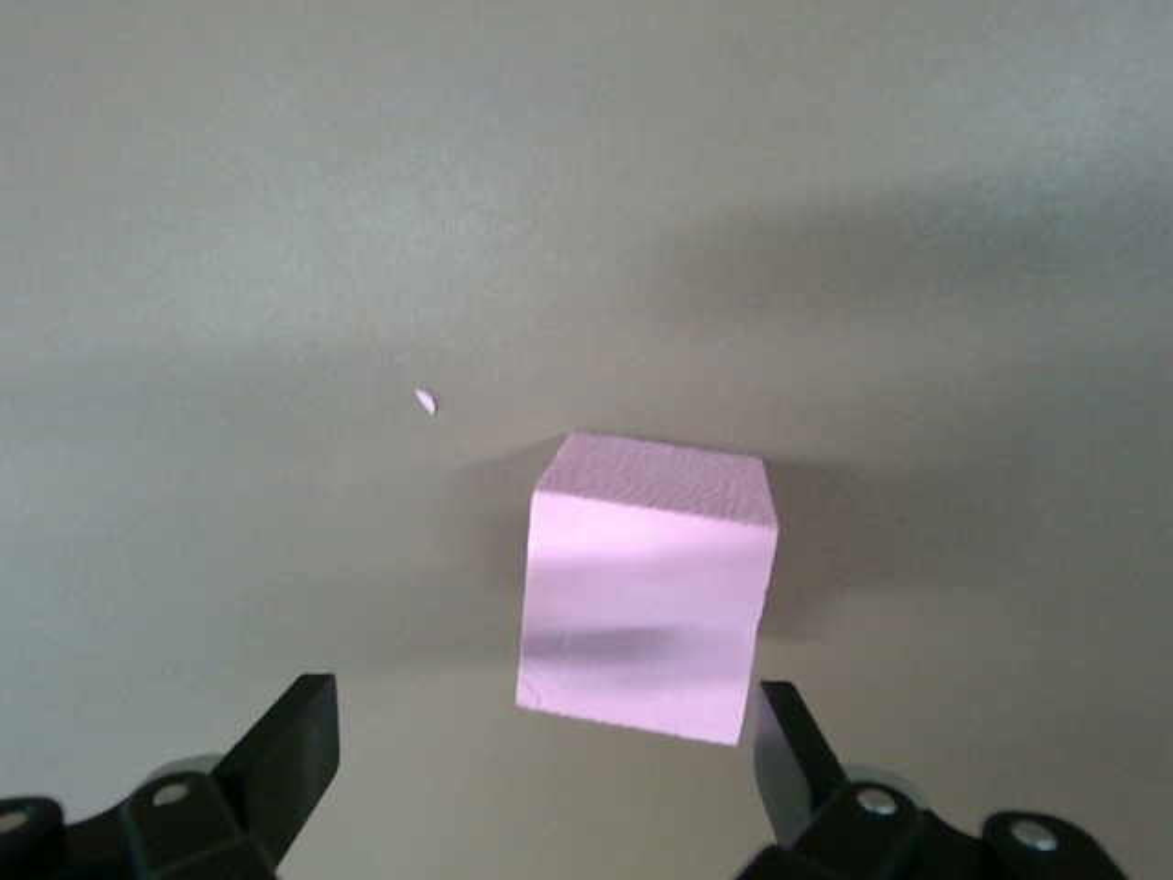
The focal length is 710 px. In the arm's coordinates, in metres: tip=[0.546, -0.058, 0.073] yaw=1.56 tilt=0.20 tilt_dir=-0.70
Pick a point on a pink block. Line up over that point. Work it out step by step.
Pink block: at (653, 536)
Where the gripper would land: (562, 667)
Gap right in the picture ~ 0.024 m
Gap up in the picture ~ 0.038 m
Picture right, in the arm's axes = (cos(yaw), sin(yaw)) = (cos(1.56), sin(1.56)) = (0.011, 1.000)
Picture up, in the arm's axes = (-sin(yaw), cos(yaw)) = (-1.000, 0.011)
Move = gap right * picture right + gap up * picture up = 0.024 * (0.011, 1.000) + 0.038 * (-1.000, 0.011) = (-0.038, 0.024) m
Goal = tip + move = (0.546, -0.058) + (-0.038, 0.024) = (0.508, -0.034) m
Length of the move = sqrt((-0.038)**2 + 0.024**2) = 0.045 m
Lined up to begin with (within 0.02 m)? 0.045 >= 0.02, so no
